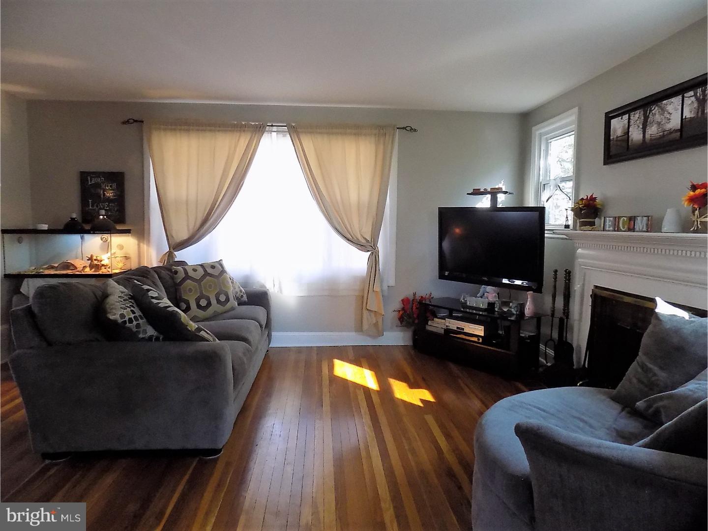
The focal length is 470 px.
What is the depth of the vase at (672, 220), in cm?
264.1
